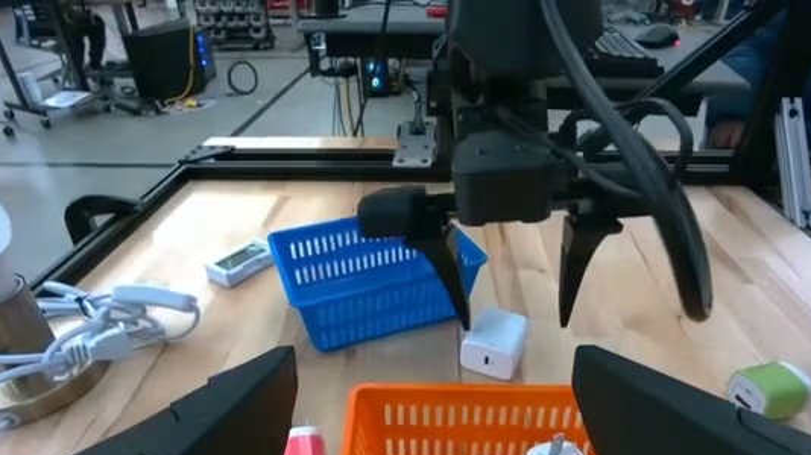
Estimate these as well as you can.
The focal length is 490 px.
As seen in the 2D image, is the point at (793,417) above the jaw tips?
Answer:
no
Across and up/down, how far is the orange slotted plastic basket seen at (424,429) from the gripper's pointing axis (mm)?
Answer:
right 6 mm; down 115 mm
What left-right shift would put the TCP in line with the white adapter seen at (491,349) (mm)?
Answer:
right 57 mm
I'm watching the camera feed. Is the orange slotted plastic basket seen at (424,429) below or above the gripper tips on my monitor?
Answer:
below
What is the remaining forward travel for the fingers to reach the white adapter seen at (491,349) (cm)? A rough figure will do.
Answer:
around 21 cm
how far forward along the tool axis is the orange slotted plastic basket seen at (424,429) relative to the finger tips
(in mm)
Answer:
around 129 mm
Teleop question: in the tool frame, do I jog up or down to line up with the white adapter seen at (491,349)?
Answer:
down
